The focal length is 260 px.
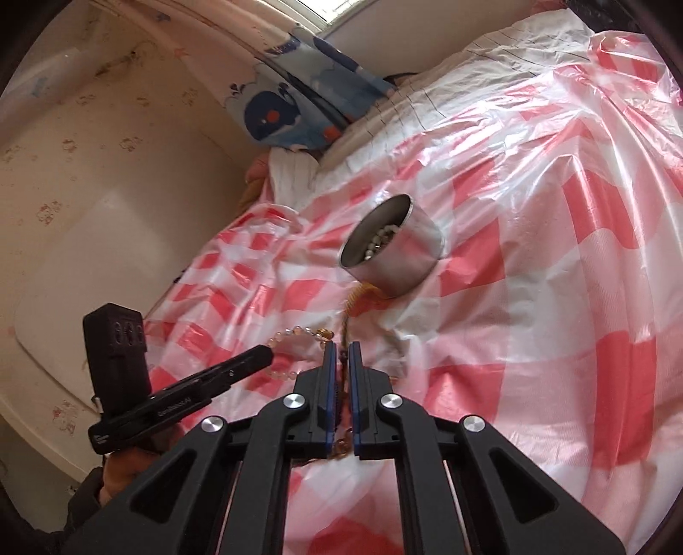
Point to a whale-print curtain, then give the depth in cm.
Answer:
(282, 115), 86.5 cm

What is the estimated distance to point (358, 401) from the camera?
0.275 ft

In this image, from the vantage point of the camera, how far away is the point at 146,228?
2.678 feet

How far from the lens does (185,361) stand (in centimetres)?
38.6

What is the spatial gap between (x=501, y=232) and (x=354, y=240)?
168 millimetres

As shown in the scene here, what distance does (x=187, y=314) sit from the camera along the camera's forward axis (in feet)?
1.517

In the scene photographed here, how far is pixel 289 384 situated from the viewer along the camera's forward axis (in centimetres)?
25.3

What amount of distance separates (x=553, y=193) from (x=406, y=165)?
0.914 ft

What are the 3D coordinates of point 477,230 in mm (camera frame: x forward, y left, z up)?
(188, -107, 45)

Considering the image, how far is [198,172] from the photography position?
1052 mm

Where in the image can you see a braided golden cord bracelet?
[344, 325]

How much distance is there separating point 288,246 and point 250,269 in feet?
0.664

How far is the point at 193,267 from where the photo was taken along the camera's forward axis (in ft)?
1.879

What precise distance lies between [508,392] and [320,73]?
1055mm

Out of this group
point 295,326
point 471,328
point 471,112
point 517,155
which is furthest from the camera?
point 471,112

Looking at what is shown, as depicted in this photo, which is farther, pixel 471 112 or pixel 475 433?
pixel 471 112

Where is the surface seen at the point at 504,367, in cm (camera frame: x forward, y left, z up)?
(12.1, -8.9, -4.5)

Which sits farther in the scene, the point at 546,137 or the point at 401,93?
the point at 401,93

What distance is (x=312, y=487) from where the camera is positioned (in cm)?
14.0

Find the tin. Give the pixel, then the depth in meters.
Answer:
(406, 256), 0.218 meters
